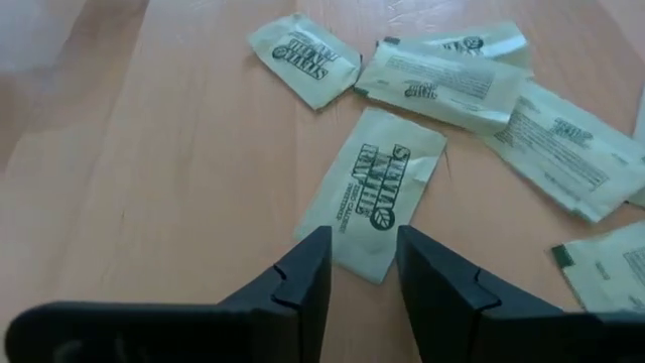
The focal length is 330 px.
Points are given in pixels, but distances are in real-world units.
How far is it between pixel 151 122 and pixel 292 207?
3.35 inches

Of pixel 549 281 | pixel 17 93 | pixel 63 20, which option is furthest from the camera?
pixel 63 20

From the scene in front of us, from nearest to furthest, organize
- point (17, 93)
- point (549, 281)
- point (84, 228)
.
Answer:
point (549, 281) < point (84, 228) < point (17, 93)

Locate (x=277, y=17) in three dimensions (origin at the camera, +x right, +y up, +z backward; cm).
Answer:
(-2.6, 9.1, -17.6)

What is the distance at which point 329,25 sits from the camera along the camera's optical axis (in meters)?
0.17

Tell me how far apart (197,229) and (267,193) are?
3.0cm

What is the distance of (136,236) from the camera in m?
0.13

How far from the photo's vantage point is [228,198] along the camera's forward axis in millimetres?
128

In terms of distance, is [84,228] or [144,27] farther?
[144,27]

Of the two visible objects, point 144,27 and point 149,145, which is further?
point 144,27

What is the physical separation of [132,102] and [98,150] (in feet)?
0.10

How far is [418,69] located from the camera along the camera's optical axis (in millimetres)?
143

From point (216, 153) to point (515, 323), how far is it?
0.12 m

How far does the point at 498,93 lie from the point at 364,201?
0.07m

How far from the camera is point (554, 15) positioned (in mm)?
148

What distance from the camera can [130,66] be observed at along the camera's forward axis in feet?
0.57

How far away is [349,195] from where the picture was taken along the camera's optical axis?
12.1cm

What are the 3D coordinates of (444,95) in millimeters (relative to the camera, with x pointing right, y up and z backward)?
(50, 37, -134)

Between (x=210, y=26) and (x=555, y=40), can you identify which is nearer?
(x=555, y=40)

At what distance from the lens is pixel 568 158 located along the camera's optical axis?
0.377ft

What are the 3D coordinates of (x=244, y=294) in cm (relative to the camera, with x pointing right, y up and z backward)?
(-1.6, -2.1, -6.3)

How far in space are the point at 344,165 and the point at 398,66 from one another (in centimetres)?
5.5

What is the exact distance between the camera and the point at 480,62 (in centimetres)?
13.8
